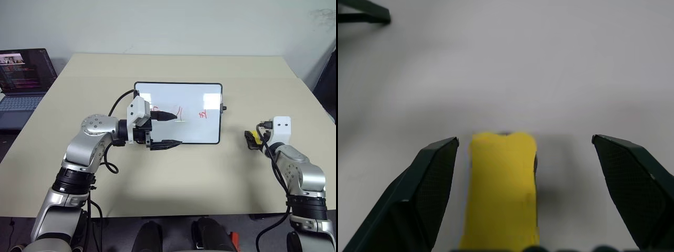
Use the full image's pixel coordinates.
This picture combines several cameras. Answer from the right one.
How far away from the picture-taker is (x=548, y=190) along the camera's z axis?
0.362ft

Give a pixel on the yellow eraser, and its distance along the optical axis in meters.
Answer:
(500, 189), 0.096 meters

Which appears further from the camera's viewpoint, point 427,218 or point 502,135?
point 502,135

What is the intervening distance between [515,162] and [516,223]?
0.090ft

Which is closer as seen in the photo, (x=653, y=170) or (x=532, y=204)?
(x=653, y=170)

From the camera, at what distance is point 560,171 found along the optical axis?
4.45 inches

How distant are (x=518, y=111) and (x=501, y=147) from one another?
0.03m

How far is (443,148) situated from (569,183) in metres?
0.07

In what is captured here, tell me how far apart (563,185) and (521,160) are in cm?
2.8

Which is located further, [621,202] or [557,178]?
[557,178]

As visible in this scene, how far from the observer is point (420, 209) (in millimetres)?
61

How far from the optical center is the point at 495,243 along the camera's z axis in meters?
0.09

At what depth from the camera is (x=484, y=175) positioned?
0.327 feet

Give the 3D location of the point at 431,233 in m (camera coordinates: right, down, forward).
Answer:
(-0.024, 0.035, 0.068)

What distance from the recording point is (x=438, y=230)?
0.07 metres

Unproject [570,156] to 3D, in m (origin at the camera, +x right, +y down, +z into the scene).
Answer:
(0.038, 0.017, 0.116)

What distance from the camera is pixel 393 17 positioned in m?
0.17

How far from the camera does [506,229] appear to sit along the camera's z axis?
0.09 meters
